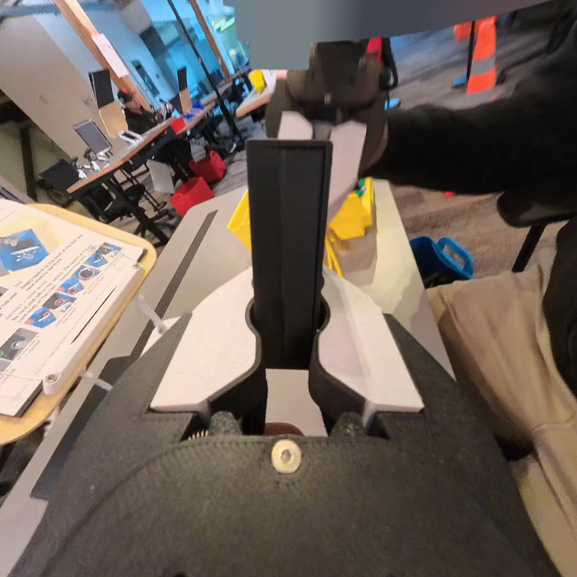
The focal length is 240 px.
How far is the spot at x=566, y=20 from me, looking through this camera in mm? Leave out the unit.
1513
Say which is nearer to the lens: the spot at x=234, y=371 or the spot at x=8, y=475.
spot at x=234, y=371
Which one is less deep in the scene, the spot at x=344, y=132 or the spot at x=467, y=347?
spot at x=344, y=132
